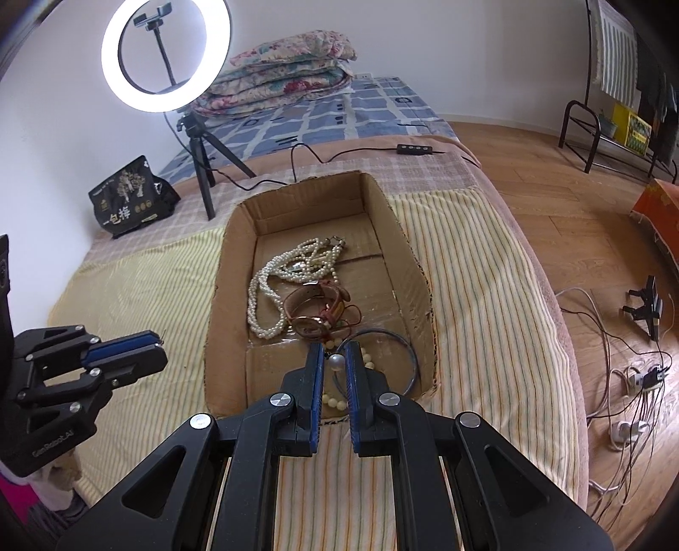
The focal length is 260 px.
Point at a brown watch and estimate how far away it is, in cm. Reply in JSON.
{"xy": [329, 293], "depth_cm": 25.3}
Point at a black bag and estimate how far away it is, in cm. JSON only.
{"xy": [133, 198], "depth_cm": 43.2}
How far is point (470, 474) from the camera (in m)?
0.045
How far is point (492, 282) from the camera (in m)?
0.240
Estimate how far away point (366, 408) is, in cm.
7.6
